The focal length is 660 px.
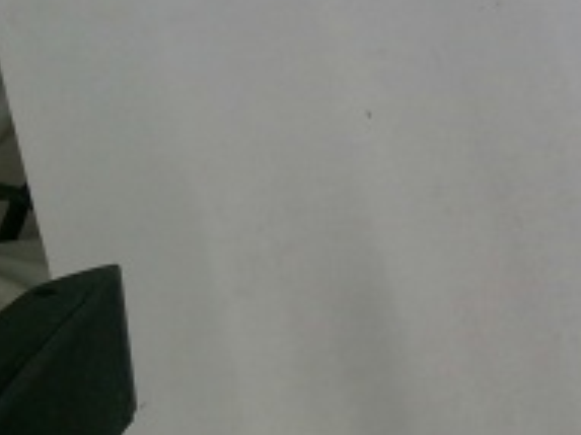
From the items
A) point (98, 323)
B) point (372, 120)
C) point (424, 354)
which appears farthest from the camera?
point (372, 120)

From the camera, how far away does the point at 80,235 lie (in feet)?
0.807

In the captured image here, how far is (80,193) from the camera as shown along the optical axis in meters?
0.249

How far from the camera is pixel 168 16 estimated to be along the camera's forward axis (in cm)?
26.1

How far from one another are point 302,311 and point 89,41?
130 millimetres

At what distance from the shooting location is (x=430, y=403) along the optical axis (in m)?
0.222

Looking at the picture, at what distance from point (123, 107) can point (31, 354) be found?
19.2 centimetres

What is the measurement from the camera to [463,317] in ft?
0.744

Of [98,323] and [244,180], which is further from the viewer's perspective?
[244,180]

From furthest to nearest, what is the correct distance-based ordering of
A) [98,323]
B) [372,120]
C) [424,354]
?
[372,120] → [424,354] → [98,323]

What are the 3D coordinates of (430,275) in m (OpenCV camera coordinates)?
(0.050, 0.021, 0.231)

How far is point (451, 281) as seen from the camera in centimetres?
23.0

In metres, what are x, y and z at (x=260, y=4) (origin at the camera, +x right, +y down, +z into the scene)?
(-0.011, -0.081, 0.259)

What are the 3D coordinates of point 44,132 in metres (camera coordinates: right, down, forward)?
(-0.089, -0.031, 0.256)

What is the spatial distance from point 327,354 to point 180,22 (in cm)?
13.6

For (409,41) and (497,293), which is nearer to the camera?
(497,293)

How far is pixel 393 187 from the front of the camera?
0.785ft

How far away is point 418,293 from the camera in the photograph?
0.230 meters

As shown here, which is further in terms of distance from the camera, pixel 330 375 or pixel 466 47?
pixel 466 47

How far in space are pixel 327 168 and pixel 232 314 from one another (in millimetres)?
62

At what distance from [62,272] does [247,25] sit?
113 millimetres

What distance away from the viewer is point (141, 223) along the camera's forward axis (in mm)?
245

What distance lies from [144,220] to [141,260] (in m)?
0.014
